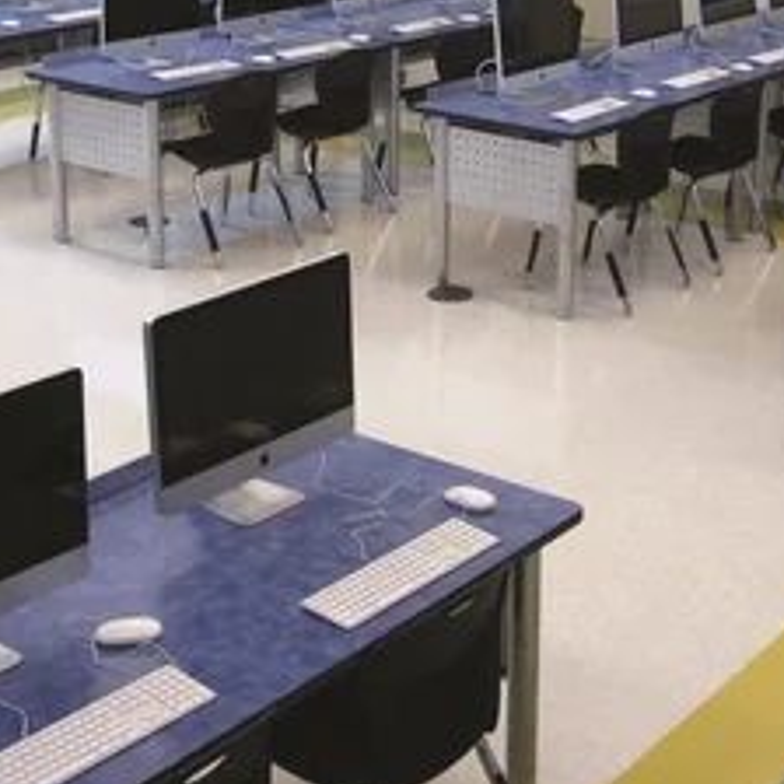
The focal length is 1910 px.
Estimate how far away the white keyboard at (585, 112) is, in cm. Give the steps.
Edges: (558, 120), (622, 99)
True span: about 26.9 cm
Apparent span = sqrt((622 - 558)^2 + (120 - 99)^2) = 67 px
Depth = focal length * true span / apparent span = 1910 * 26.9 / 67 = 766.9 cm
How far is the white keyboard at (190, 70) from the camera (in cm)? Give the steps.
Edges: (151, 78), (242, 67)
True span: about 38.7 cm
Apparent span = sqrt((242 - 151)^2 + (78 - 67)^2) = 92 px
Depth = focal length * true span / apparent span = 1910 * 38.7 / 92 = 803.4 cm
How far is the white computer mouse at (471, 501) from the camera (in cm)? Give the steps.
Edges: (443, 493), (499, 504)
True span: about 11.7 cm
Apparent span = sqrt((499 - 443)^2 + (504 - 493)^2) = 57 px
Depth = focal length * true span / apparent span = 1910 * 11.7 / 57 = 392.1 cm
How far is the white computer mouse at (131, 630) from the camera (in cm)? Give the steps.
Edges: (91, 637), (163, 629)
True span: about 12.6 cm
Apparent span = sqrt((163 - 91)^2 + (637 - 629)^2) = 72 px
Depth = focal length * true span / apparent span = 1910 * 12.6 / 72 = 334.2 cm
